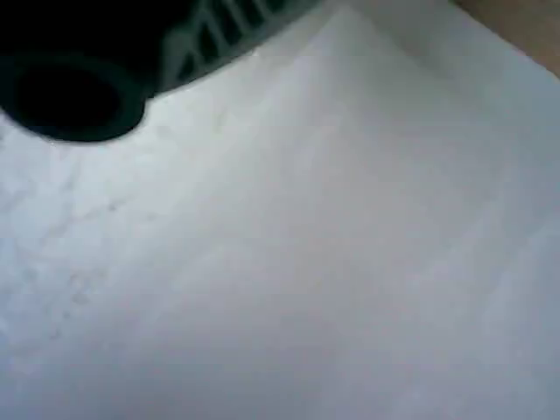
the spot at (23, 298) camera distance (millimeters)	238
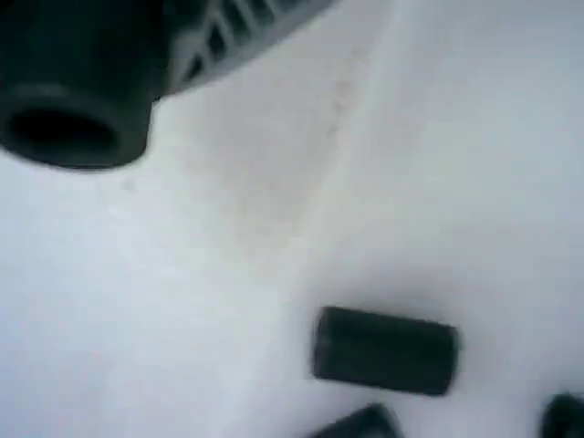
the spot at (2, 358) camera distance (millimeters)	178
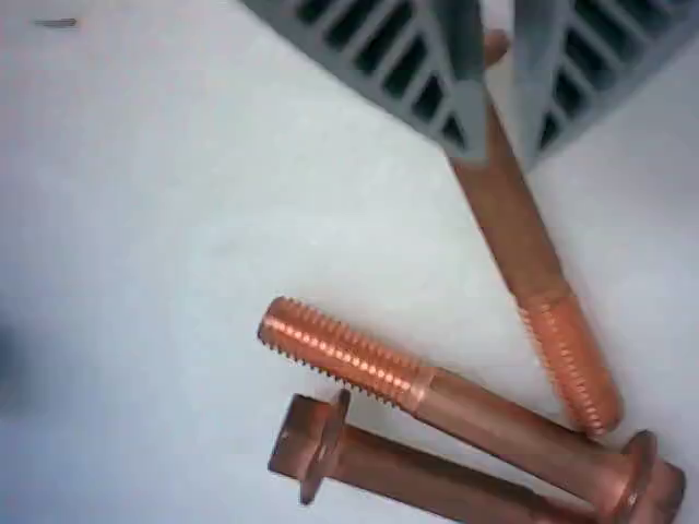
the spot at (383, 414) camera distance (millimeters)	160
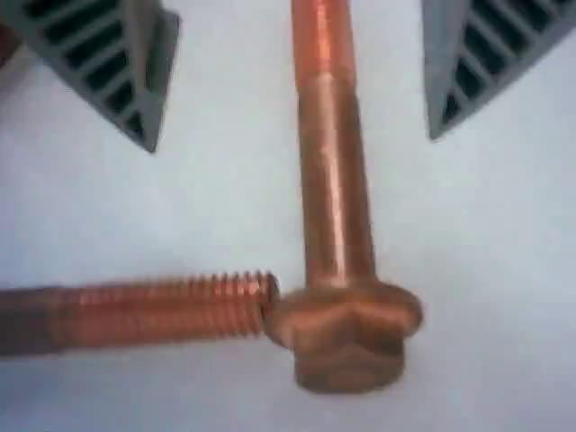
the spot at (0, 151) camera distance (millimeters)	153
